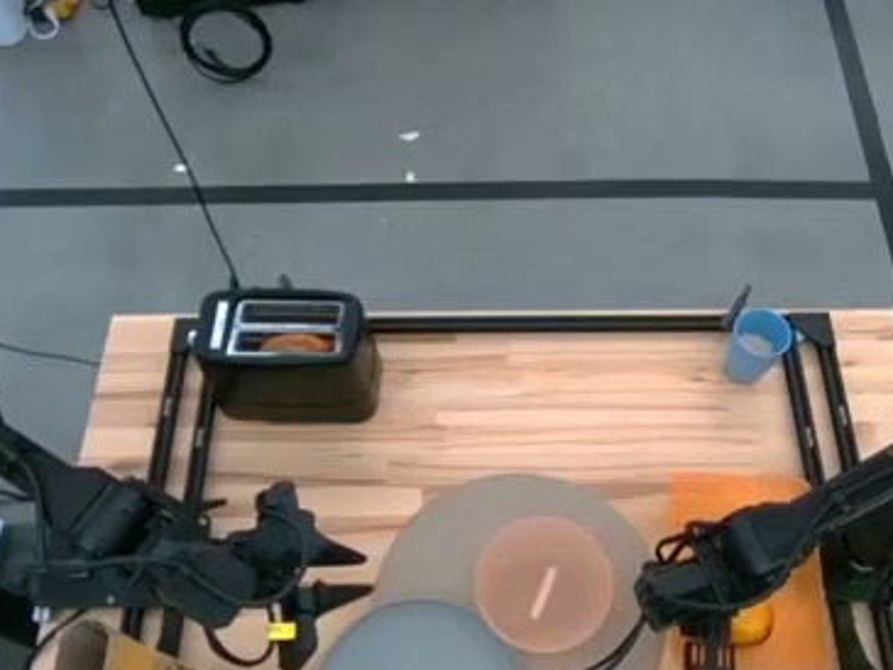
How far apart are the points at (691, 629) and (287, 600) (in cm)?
46.9
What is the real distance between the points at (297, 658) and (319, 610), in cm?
4.8
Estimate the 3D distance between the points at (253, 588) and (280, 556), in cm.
5.5
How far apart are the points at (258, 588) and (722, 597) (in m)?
0.445
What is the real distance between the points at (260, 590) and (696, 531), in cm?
50.8
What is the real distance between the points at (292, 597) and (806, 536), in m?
0.476
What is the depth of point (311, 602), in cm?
71.0
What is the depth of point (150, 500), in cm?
65.3
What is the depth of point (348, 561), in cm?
79.0
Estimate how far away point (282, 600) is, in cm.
71.5
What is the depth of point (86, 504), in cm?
63.9
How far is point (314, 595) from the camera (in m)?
0.716
